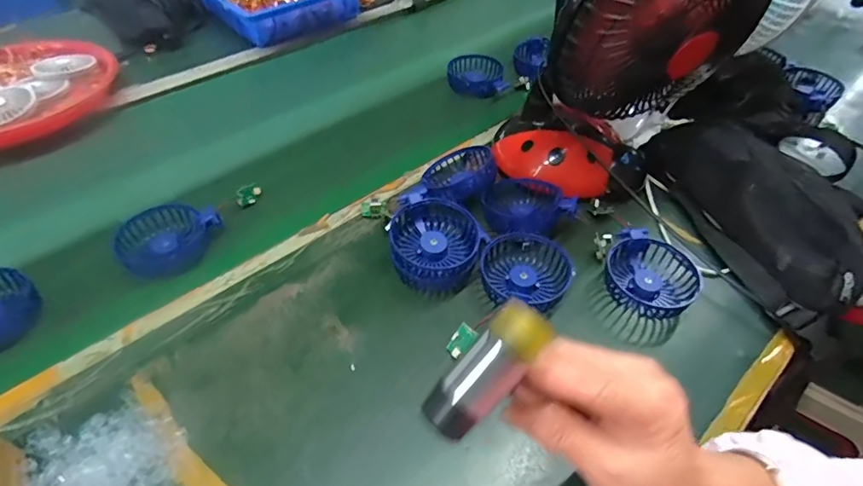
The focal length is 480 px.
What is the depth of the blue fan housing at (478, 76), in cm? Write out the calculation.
Endpoints: (448, 84), (509, 84)
Real size ≈ 9.9 cm
Apparent size = 509 - 448 = 61 px
Distance from the camera = focal length × real size / apparent size = 480 × 9.9 / 61 = 77.9 cm
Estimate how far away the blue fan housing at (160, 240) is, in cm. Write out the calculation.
Endpoints: (119, 261), (218, 212)
Real size ≈ 12.1 cm
Apparent size = √((218 - 119)² + (261 - 212)²) = 110 px
Distance from the camera = focal length × real size / apparent size = 480 × 12.1 / 110 = 52.8 cm
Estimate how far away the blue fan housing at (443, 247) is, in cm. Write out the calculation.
Endpoints: (388, 239), (487, 239)
Real size ≈ 10.4 cm
Apparent size = 487 - 388 = 99 px
Distance from the camera = focal length × real size / apparent size = 480 × 10.4 / 99 = 50.4 cm
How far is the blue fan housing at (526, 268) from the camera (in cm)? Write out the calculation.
Endpoints: (479, 272), (575, 272)
Real size ≈ 10.0 cm
Apparent size = 575 - 479 = 96 px
Distance from the camera = focal length × real size / apparent size = 480 × 10.0 / 96 = 50.0 cm
